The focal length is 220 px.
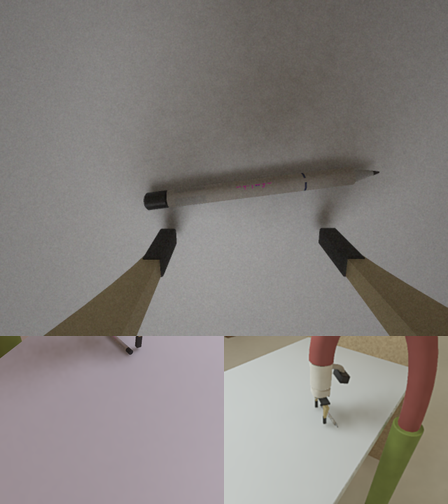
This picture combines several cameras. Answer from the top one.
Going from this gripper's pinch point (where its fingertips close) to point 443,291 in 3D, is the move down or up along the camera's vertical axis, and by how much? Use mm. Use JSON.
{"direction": "down", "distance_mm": 37}

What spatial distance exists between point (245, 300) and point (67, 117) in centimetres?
14.0

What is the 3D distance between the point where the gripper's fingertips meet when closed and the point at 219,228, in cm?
1.6

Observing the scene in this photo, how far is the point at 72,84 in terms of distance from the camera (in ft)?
0.349

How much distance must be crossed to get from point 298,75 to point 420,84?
6.0 centimetres

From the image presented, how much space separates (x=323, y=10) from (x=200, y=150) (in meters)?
0.086

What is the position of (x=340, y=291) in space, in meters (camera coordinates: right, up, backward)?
(0.069, -0.073, -0.131)

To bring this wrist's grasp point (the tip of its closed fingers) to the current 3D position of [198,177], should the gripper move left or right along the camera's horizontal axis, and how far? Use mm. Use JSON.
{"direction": "left", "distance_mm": 26}

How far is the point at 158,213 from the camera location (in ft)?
0.394

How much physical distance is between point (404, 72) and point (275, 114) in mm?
65

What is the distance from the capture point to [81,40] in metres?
0.103

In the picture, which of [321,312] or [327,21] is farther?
[321,312]

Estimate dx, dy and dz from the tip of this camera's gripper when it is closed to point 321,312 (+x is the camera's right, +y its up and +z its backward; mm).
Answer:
(47, -52, -18)

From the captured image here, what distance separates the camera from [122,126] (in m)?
0.111

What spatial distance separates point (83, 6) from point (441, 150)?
188 millimetres

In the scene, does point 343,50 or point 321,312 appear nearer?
point 343,50

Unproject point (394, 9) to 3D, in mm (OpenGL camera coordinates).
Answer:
(78, 73, -101)

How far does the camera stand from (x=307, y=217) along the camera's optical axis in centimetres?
12.1

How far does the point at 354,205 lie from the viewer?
12.0 centimetres

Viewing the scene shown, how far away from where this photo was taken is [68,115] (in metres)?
0.109

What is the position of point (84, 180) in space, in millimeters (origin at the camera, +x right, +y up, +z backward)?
(-73, -7, -116)

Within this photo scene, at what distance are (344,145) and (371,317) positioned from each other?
0.109 metres

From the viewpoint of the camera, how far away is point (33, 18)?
10.1 cm

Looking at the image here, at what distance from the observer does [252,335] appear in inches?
5.39
